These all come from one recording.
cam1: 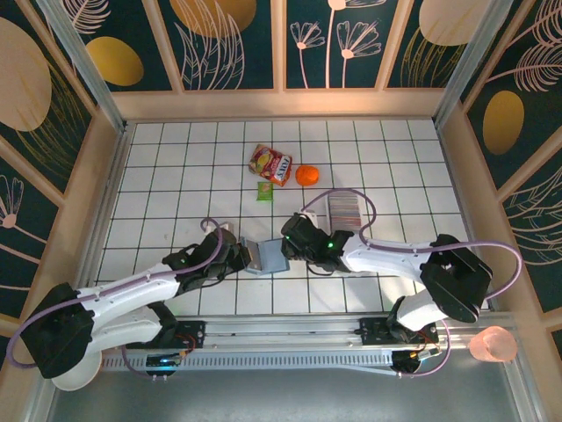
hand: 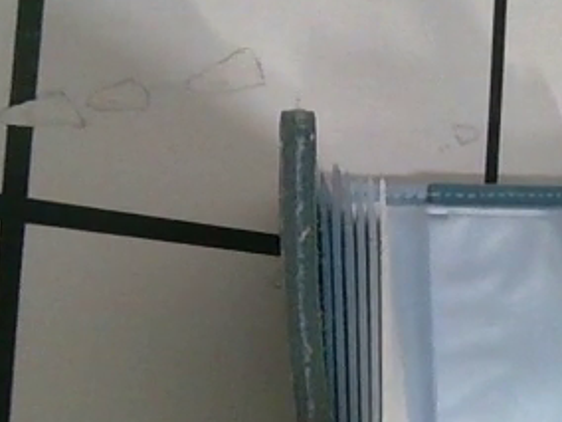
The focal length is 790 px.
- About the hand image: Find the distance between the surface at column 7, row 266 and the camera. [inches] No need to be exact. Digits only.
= 5
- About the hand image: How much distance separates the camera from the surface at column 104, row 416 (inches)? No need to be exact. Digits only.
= 5
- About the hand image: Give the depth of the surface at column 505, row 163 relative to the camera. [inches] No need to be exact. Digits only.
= 7
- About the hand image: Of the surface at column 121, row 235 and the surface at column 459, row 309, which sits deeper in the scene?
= surface at column 459, row 309
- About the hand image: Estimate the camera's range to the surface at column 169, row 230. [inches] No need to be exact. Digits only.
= 5
